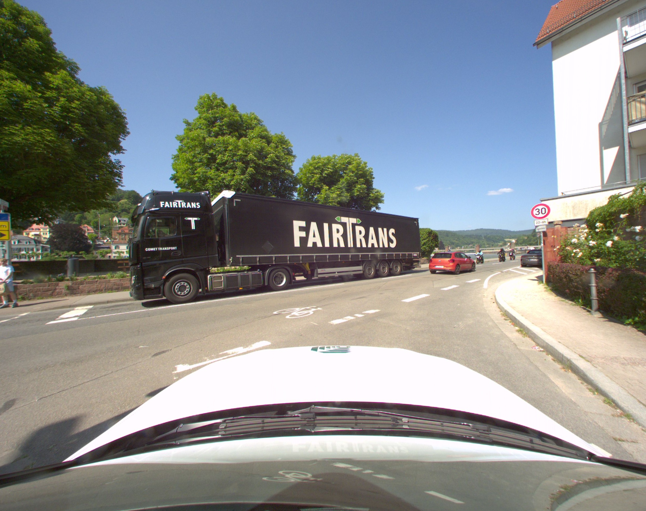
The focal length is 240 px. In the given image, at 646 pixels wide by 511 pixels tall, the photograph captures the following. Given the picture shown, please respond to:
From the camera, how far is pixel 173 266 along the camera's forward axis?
321 inches

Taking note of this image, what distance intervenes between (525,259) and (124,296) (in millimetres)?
25206

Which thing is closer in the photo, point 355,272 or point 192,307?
point 192,307

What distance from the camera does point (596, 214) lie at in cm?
772

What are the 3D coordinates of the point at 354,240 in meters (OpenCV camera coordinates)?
(1.52, -0.72, 13.59)

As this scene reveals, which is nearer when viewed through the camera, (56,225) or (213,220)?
(213,220)

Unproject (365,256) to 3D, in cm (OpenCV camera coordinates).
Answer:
(220, 12, 1402)

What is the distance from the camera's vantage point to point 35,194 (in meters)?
14.8

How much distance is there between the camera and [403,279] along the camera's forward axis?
13130mm

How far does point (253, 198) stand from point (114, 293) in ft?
27.0

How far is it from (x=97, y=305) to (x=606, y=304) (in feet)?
48.2

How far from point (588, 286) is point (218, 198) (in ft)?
37.9

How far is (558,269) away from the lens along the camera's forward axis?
6.48 m

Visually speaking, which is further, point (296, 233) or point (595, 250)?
point (296, 233)

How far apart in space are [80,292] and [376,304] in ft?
43.5

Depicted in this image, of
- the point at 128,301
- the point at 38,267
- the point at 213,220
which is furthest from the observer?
the point at 38,267

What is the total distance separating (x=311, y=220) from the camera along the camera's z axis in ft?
38.3

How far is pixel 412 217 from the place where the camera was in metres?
17.3

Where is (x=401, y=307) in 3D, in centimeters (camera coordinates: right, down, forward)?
(203, 145, 667)

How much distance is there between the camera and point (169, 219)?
8.27 m

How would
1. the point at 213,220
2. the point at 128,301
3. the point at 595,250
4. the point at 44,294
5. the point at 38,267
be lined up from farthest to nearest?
the point at 38,267 → the point at 44,294 → the point at 128,301 → the point at 213,220 → the point at 595,250

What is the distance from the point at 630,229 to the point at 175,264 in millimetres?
11548

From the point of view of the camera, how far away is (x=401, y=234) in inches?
646
